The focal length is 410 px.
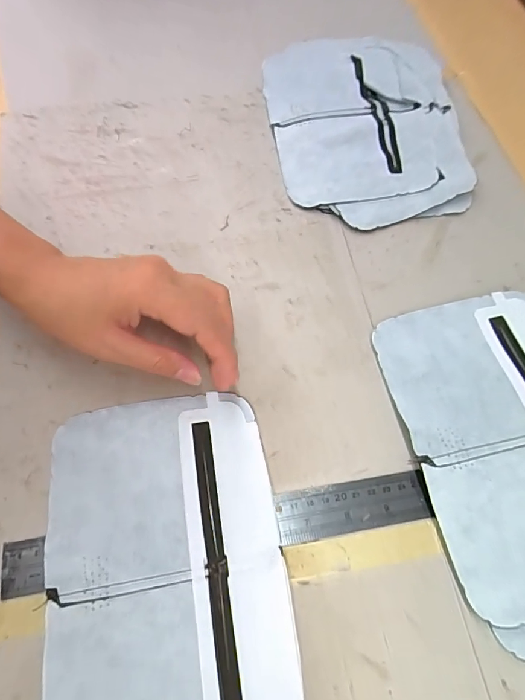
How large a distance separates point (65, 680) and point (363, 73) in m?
0.51

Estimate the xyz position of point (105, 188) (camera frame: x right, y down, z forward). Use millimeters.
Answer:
(-131, -135, 333)

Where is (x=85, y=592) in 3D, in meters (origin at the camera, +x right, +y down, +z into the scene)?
(-0.099, 0.136, 0.230)

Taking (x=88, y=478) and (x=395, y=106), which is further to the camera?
(x=395, y=106)

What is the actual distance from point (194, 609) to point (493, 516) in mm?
186

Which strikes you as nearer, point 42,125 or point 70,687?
point 70,687

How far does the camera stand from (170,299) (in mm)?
229

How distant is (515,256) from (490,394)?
0.436 feet

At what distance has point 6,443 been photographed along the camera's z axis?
0.26 metres

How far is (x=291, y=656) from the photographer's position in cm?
22.6

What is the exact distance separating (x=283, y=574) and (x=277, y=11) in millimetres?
606

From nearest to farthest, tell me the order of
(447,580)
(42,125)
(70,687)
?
(70,687) < (447,580) < (42,125)

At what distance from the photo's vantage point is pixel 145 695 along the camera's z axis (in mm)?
217

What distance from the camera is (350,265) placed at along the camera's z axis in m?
0.33

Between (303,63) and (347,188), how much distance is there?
6.25 inches

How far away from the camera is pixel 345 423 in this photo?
280 mm

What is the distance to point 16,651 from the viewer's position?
0.725ft

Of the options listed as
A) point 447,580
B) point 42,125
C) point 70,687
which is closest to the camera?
point 70,687

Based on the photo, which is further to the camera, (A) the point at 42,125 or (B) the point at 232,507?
(A) the point at 42,125

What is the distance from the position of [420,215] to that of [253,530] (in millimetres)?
276

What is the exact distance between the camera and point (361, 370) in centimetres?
29.3

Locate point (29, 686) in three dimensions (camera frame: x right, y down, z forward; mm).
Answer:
(-122, 176, 215)

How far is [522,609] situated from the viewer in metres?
0.24
